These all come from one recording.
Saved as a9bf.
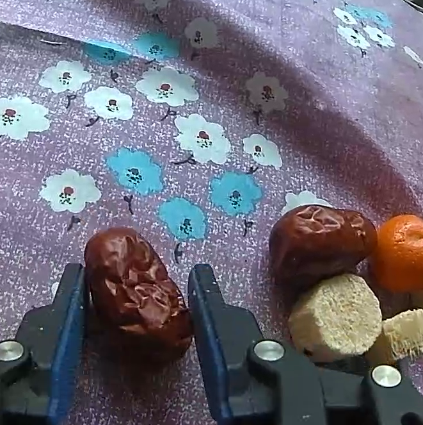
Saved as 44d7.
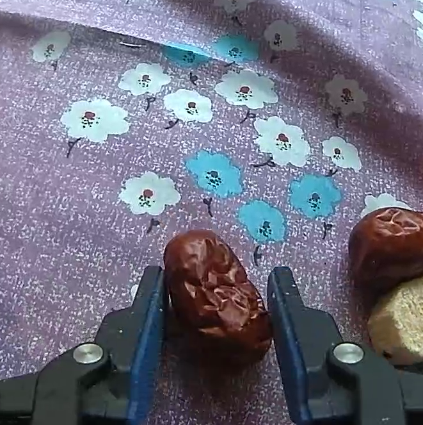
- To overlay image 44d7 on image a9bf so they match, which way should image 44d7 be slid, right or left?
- Left
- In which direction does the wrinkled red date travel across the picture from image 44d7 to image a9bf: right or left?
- Left
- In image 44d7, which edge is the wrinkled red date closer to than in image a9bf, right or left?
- Right
